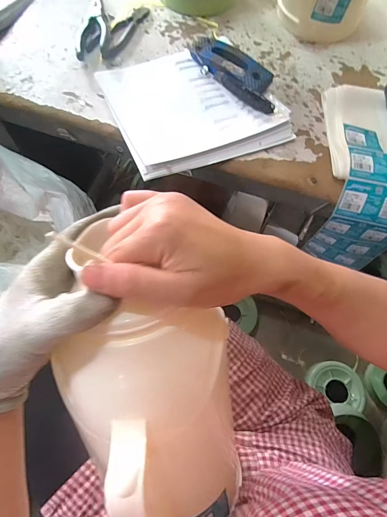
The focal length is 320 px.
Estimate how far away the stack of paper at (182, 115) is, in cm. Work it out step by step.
Endpoints: (129, 150), (289, 110)
True span ~ 25.3 cm
Apparent span = sqrt((289 - 129)**2 + (150 - 110)**2) = 165 px
Depth = focal length * true span / apparent span = 320 * 25.3 / 165 = 49.1 cm
